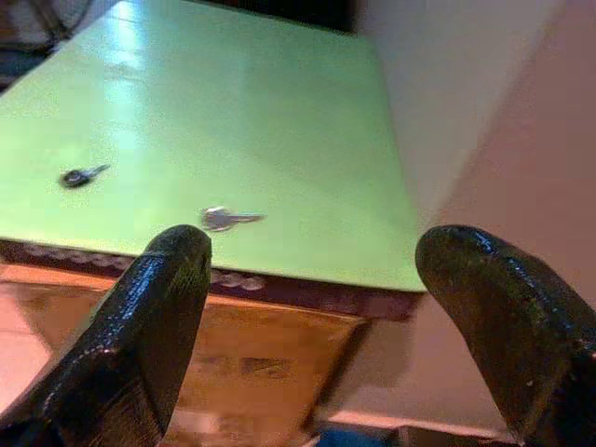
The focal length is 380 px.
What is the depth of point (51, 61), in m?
0.468
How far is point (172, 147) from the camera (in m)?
0.385
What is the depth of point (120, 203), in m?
0.324
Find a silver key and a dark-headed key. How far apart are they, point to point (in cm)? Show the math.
Silver key: at (225, 219), depth: about 32.6 cm
Dark-headed key: at (82, 176), depth: about 33.3 cm
Offset across the image: about 13.6 cm
Depth offset = 33.3 - 32.6 = 0.7 cm
Straight-line distance = sqrt(offset across the image^2 + depth offset^2) = sqrt(13.6^2 + 0.7^2) = 13.6 cm
